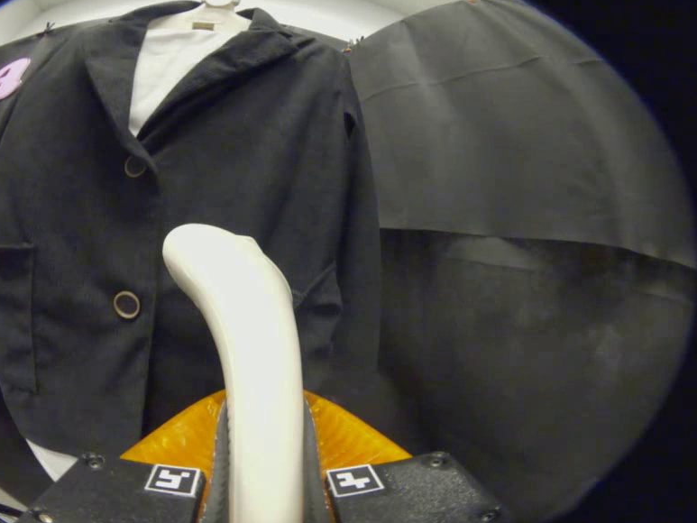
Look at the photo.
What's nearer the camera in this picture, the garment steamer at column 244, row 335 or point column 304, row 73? the garment steamer at column 244, row 335
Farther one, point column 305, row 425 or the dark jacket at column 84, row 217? the dark jacket at column 84, row 217
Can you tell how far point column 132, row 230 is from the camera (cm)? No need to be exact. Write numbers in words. seventeen centimetres
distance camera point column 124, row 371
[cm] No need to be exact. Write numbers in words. seventeen centimetres
